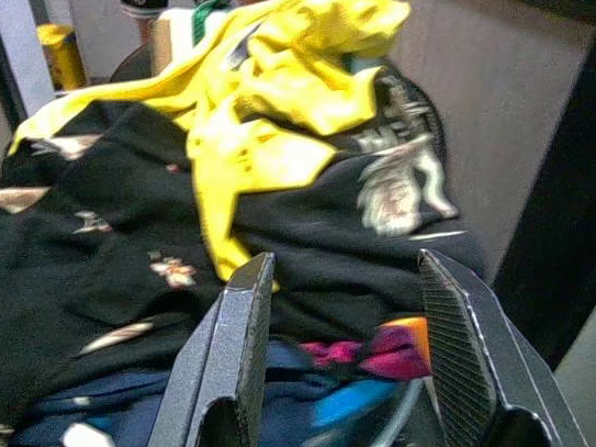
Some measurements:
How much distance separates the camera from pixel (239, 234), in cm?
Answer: 29.3
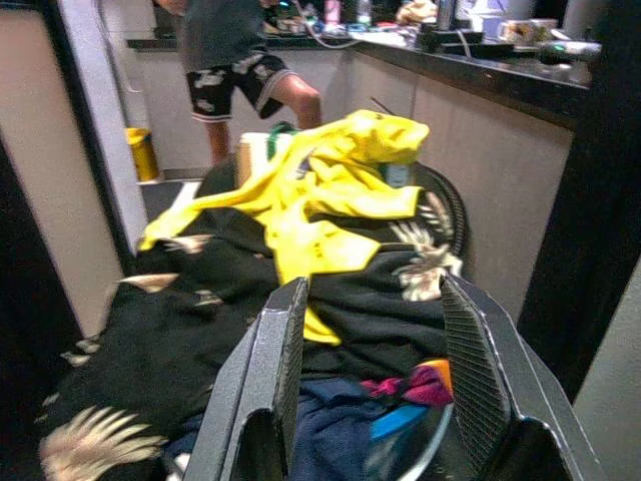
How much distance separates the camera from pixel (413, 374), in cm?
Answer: 31.2
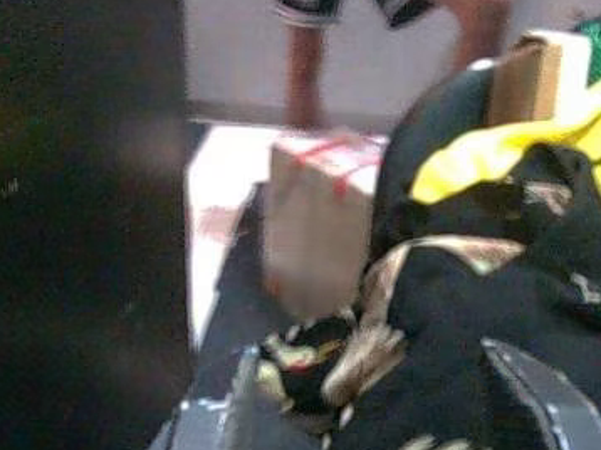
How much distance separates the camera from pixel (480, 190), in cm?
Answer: 38.6
